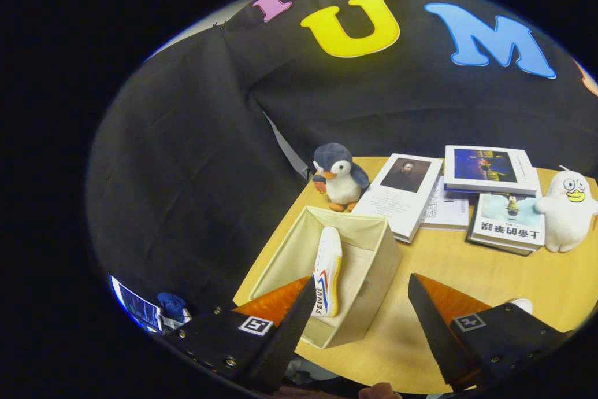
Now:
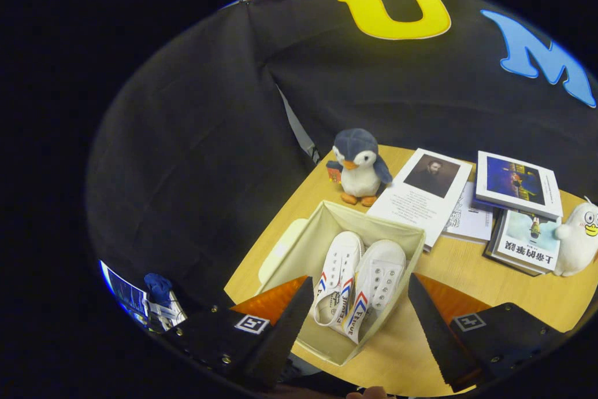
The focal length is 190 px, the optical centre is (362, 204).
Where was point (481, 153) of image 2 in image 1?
[448, 147]
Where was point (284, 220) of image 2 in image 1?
[282, 233]
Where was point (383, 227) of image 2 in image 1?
[357, 221]
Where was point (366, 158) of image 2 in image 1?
[341, 167]
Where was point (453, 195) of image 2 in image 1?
[425, 189]
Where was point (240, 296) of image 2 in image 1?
[244, 300]
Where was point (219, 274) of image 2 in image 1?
[229, 293]
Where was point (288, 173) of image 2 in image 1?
[284, 193]
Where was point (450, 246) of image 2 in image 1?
[432, 236]
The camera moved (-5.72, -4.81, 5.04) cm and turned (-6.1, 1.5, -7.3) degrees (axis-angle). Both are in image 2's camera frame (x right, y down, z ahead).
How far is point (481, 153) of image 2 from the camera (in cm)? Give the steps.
Same point in image 1: (448, 147)
Lens distortion: too large to triangulate
Estimated depth ≈ 42.4 cm
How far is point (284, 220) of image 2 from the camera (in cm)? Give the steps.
Same point in image 1: (282, 233)
Lens distortion: too large to triangulate
Estimated depth ≈ 59.2 cm
